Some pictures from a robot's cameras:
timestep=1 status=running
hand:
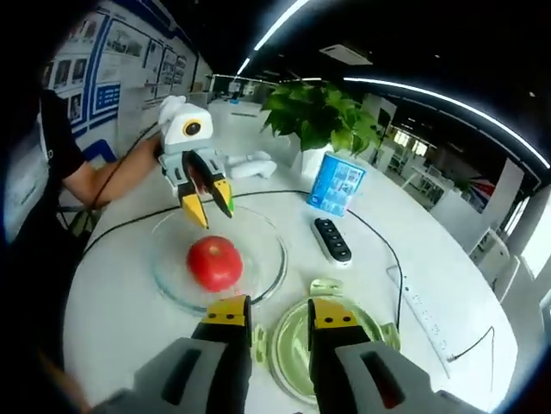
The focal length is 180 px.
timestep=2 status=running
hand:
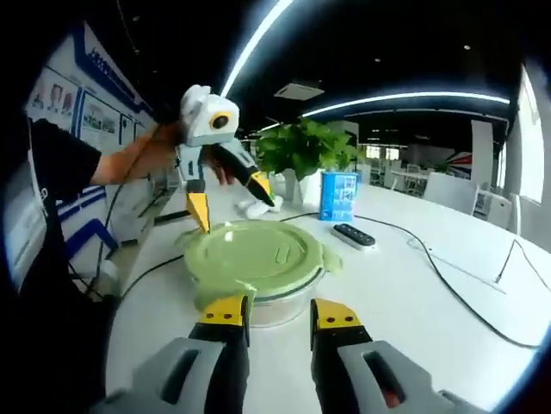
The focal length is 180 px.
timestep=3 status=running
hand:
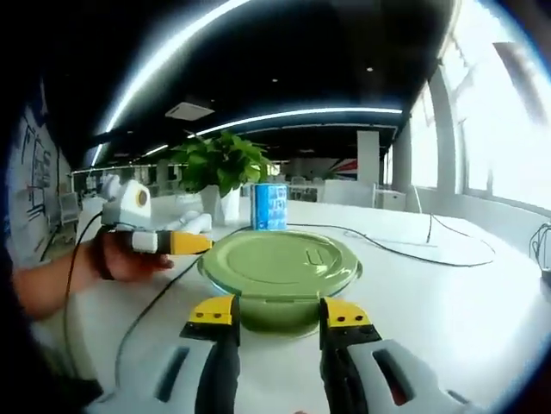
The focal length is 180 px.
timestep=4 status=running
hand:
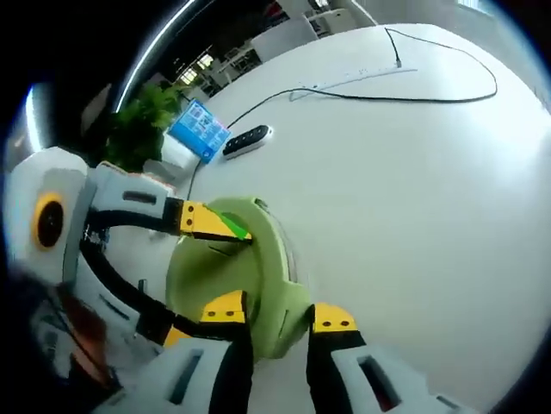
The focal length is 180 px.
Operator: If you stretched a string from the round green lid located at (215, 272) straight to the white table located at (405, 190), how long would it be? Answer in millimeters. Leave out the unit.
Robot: 200
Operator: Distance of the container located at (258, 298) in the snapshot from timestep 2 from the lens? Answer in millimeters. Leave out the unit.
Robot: 139
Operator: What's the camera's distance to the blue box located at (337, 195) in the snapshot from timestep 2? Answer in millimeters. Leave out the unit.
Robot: 473
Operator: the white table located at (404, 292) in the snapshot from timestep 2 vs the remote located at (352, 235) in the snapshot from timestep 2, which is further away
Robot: remote
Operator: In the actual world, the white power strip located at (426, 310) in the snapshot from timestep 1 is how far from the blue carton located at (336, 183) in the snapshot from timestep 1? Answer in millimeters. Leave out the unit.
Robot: 353
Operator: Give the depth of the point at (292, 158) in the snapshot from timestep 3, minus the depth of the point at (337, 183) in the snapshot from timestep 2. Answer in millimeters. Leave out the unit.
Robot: 5259
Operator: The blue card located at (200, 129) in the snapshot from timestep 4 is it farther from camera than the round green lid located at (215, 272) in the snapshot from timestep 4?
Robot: Yes
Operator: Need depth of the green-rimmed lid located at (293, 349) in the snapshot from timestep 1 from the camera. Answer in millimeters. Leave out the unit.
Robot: 169
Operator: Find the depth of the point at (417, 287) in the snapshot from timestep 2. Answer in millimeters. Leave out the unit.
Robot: 215
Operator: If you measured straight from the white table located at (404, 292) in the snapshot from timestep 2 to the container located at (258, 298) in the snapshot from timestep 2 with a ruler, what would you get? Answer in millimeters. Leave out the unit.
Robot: 221
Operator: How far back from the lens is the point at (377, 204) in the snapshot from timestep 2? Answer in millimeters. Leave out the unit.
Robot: 672
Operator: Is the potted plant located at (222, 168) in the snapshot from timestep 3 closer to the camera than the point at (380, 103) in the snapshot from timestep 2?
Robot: Yes
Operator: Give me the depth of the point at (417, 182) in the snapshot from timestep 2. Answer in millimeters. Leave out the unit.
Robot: 3532
